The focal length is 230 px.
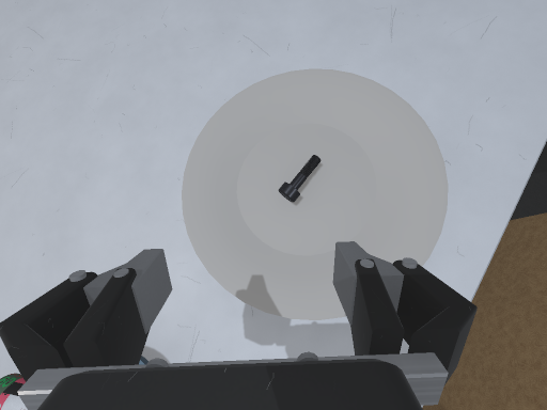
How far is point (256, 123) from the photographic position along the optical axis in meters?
0.246

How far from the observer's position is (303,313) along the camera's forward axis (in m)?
0.185

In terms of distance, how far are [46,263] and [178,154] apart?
0.190 meters

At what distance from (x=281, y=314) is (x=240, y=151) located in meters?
0.160

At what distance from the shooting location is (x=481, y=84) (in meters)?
0.226

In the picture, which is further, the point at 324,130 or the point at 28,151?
the point at 28,151

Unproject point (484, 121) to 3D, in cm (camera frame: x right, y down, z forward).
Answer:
(19.6, -7.8, 21.7)

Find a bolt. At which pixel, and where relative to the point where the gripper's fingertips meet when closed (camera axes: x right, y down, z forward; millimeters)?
(299, 179), offset (34, -51, 108)

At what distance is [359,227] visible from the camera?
0.687ft

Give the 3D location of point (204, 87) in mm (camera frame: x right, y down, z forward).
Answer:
(-83, -142, 280)

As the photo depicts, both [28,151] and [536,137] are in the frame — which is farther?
[28,151]

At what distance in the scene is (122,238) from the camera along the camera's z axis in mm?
251

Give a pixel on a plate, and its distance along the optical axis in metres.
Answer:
(340, 200), 0.218 metres

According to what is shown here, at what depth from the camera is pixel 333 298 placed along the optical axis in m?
0.187

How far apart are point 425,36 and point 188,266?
343 mm

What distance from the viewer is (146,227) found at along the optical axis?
249mm

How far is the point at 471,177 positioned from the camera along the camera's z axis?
0.208 m

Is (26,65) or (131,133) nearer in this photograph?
(131,133)

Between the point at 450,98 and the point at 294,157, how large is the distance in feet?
0.530
